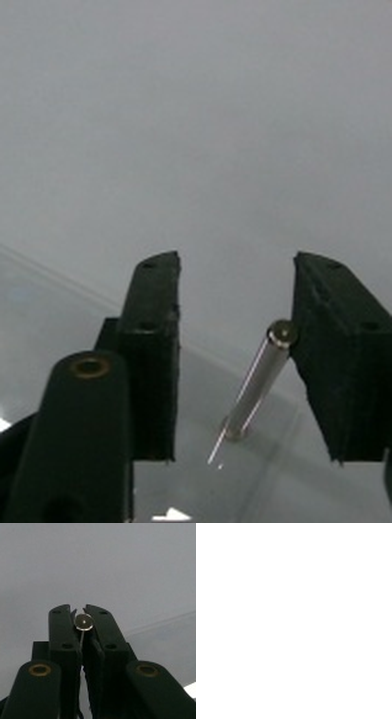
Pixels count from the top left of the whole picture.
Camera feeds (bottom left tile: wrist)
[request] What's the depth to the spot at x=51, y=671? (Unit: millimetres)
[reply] Approximately 72 mm
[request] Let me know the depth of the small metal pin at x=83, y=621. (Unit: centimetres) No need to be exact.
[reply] Approximately 10 cm
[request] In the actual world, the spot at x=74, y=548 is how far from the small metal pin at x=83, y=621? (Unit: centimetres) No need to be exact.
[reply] Approximately 10 cm
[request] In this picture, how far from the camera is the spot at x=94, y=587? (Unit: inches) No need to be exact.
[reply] Approximately 7 in
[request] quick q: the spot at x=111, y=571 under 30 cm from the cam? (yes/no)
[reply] Yes
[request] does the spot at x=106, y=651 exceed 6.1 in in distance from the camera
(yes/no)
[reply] No
